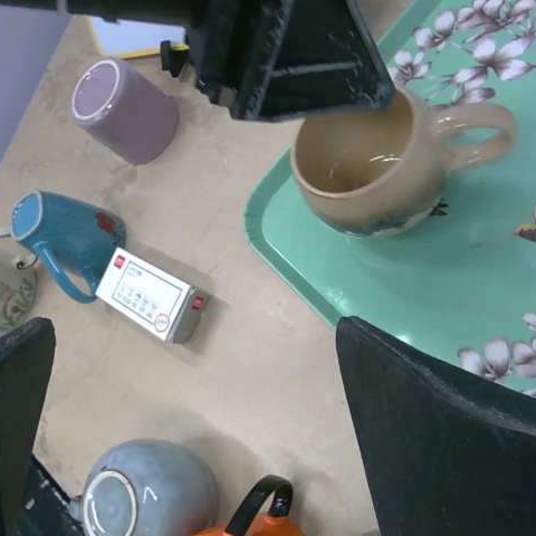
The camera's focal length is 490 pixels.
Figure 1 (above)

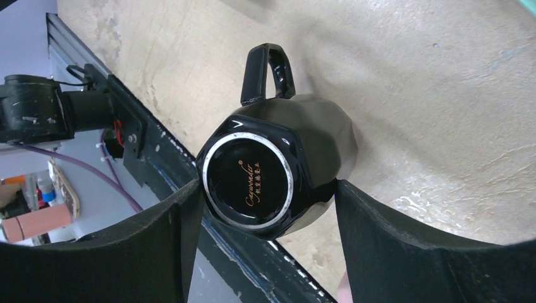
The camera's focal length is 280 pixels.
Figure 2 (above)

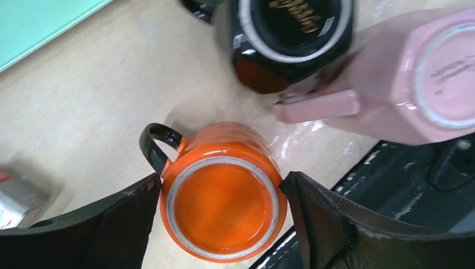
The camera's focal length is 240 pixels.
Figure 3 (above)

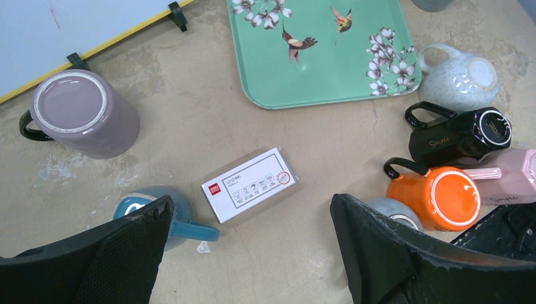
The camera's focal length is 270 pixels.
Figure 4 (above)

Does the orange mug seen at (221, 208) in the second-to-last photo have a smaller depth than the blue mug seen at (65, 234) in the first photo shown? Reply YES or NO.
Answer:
YES
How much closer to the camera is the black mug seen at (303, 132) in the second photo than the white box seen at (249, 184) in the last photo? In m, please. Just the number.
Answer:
0.226
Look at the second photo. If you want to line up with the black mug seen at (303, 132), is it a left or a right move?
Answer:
right
